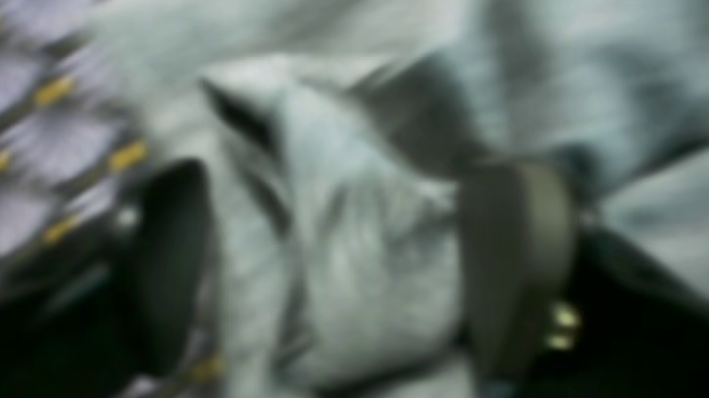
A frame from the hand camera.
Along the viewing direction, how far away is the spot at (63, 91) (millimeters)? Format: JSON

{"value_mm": 144}

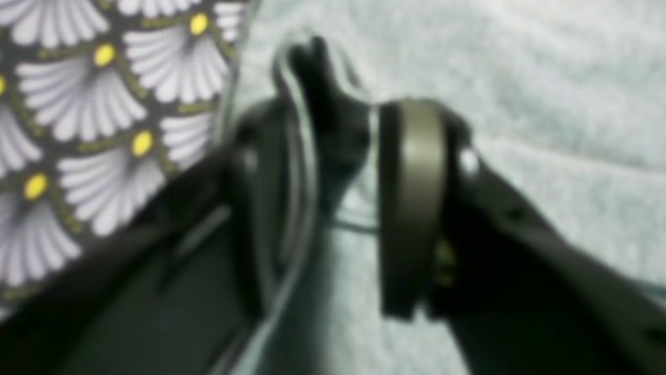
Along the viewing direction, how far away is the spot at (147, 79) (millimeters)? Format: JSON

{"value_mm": 145}

